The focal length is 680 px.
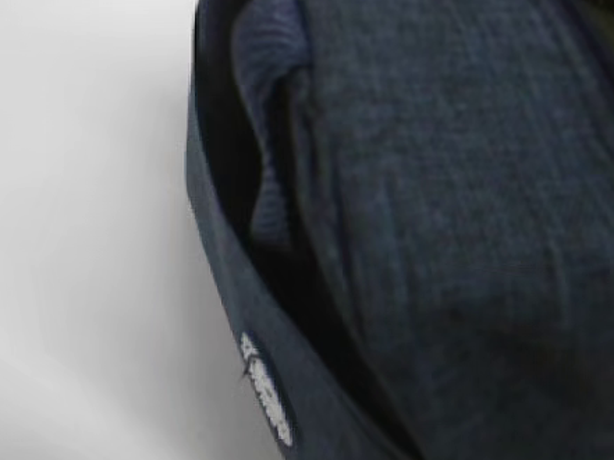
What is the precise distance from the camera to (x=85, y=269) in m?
0.318

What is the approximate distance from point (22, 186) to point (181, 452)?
0.158m

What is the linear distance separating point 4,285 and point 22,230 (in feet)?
0.093

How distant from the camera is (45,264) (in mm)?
321

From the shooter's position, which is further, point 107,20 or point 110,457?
point 107,20

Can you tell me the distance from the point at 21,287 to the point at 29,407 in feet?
0.184

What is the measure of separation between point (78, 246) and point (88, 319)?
3.9 centimetres

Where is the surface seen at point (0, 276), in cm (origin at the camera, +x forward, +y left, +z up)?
(31.9, 13.7, -2.1)

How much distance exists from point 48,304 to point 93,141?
0.299ft

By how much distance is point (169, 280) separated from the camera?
1.023 ft

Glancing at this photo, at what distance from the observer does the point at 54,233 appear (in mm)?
329

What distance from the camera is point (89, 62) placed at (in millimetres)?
388

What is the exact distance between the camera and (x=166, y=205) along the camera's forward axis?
1.092ft

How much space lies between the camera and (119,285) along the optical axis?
31.3cm

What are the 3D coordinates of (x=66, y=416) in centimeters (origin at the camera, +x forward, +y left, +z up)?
(28.4, 9.7, -7.5)

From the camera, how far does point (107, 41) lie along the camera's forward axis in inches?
15.59

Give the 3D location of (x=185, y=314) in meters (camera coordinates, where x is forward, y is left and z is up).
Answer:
(0.302, 0.053, -0.037)

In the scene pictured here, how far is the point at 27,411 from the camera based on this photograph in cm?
28.6

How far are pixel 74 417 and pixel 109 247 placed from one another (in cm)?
7.8
